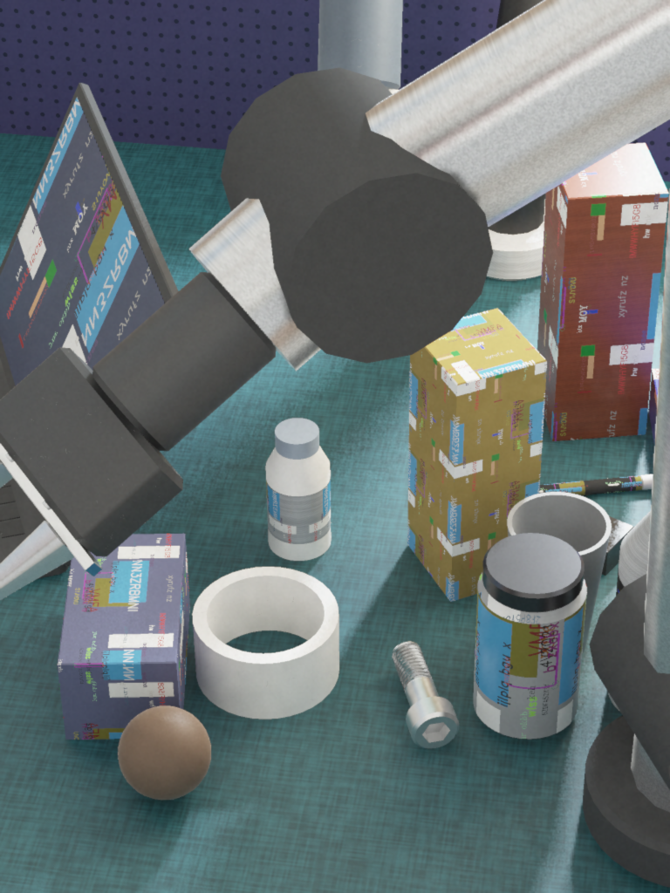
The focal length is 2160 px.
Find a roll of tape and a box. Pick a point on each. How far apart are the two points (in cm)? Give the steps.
Roll of tape: pixel (270, 673), depth: about 135.5 cm
Box: pixel (125, 636), depth: about 134.5 cm
Difference in the image plane: about 9.3 cm
Depth difference = 135.5 - 134.5 = 1.0 cm
Distance = sqrt(difference in the image plane^2 + depth difference^2) = sqrt(9.3^2 + 1.0^2) = 9.4 cm
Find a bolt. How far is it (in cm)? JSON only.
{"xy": [424, 699], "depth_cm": 134.7}
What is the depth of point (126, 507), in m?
0.997
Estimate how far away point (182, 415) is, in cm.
100.9
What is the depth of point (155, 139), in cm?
197.9
